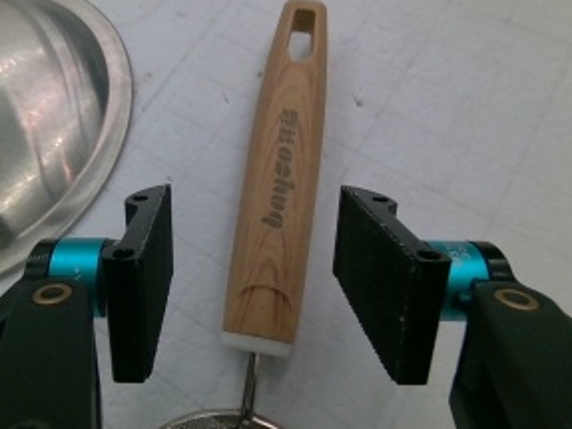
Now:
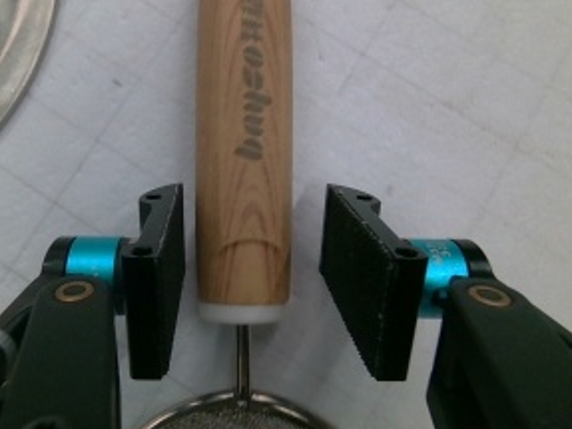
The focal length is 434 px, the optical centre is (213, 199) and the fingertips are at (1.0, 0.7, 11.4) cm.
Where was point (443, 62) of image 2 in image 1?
[423, 155]
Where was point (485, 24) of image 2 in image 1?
[455, 125]
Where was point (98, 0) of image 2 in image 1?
[158, 122]
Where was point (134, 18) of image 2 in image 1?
[184, 133]
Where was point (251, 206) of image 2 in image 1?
[269, 261]
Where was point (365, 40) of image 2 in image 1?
[358, 141]
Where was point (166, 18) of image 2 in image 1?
[206, 132]
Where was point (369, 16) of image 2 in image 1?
[361, 124]
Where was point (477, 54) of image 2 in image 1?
[451, 148]
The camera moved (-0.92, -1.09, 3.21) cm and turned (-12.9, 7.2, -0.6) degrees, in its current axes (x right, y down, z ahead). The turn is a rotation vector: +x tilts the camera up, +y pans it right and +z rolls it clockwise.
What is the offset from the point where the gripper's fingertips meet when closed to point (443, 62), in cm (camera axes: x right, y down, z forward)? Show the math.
Same point in image 1: (423, 155)
Lens distortion: small
With the camera's turn undone = (423, 155) rotated by (12.9, -7.2, 0.6) degrees = (368, 59)
Disparity in x = 368 - 443 = -75 px
Pixels from centre = 368 - 213 = 155 px
Depth = (focal length · move right - pixels from centre · move ahead) / disparity = (434 · (-0.92) - 155 · 3.21) / (-75) = (-399.28 - 497.55) / (-75) = -896.83 / (-75) = 12.0 cm
Right of the camera = (x - centre x) · depth / focal length = (443 - 213) · 12.0 / 434 = 6.4 cm
Down from the camera = (y - centre y) · depth / focal length = (62 - 199) · 12.0 / 434 = -3.8 cm
Offset = (right, down, depth) - fingertips = (6.4, -3.8, 12.0) - (1.0, 0.7, 11.4) = (5.4, -4.5, 0.6) cm
Between the fingers? no
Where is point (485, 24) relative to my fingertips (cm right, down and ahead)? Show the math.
Same point in image 1: (455, 125)
Lens distortion: small
With the camera's turn undone = (455, 125) rotated by (12.9, -7.2, 0.6) degrees = (402, 29)
Disparity in x = 402 - 485 = -83 px
Pixels from centre = 402 - 213 = 189 px
Depth = (focal length · move right - pixels from centre · move ahead) / disparity = (434 · (-0.92) - 189 · 3.21) / (-83) = (-399.28 - 606.69) / (-83) = -1005.97 / (-83) = 12.1 cm
Right of the camera = (x - centre x) · depth / focal length = (485 - 213) · 12.1 / 434 = 7.6 cm
Down from the camera = (y - centre y) · depth / focal length = (24 - 199) · 12.1 / 434 = -4.9 cm
Offset = (right, down, depth) - fingertips = (7.6, -4.9, 12.1) - (1.0, 0.7, 11.4) = (6.6, -5.6, 0.7) cm
Between the fingers? no
